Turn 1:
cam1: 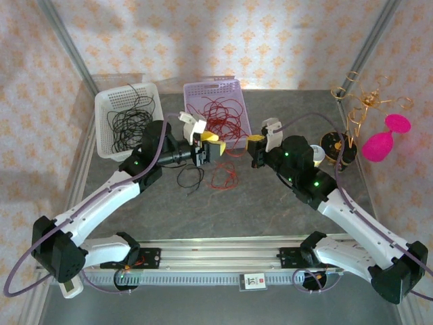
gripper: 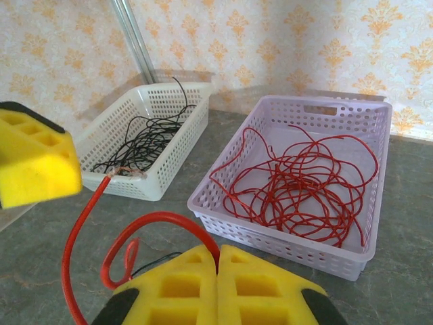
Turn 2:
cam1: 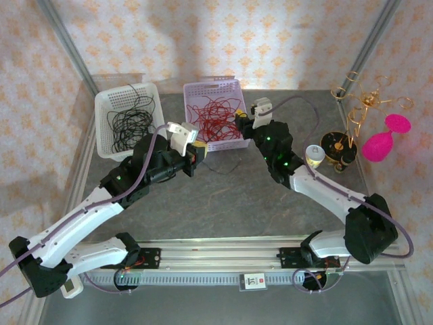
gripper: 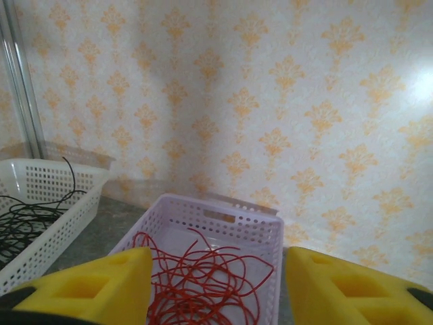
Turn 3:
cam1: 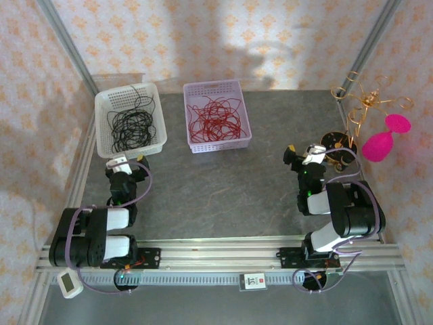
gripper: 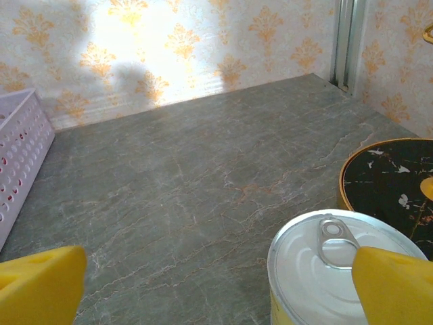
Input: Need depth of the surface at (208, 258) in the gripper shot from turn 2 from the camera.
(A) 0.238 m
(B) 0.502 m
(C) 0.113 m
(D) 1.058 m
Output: B
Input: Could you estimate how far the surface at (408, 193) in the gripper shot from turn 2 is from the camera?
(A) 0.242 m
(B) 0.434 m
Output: B
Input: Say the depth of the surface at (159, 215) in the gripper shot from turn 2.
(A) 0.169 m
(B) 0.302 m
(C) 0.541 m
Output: C
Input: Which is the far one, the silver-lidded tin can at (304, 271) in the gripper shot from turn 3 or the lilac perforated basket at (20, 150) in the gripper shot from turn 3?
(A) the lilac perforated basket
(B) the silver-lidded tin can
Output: A
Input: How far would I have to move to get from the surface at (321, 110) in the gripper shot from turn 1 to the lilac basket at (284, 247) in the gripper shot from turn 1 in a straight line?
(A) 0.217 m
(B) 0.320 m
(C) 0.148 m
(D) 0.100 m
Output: B
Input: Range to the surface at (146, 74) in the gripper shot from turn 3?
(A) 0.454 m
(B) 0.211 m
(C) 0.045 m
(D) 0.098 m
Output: A
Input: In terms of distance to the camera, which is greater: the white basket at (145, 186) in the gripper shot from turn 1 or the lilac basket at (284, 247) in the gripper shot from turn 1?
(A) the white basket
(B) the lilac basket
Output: A
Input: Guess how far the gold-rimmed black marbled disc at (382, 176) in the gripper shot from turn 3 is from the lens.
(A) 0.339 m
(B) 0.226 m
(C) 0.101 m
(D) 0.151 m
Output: B
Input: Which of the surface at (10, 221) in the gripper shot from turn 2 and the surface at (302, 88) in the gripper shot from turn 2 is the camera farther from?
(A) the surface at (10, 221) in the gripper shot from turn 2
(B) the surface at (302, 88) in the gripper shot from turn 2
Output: A
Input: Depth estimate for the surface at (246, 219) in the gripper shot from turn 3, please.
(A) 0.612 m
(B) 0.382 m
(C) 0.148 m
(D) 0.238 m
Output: D
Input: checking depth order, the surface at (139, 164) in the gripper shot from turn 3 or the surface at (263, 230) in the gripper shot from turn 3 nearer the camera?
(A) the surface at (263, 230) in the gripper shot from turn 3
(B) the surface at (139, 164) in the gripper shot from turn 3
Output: A
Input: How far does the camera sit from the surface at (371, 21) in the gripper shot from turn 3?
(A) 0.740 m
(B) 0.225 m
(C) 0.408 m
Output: C
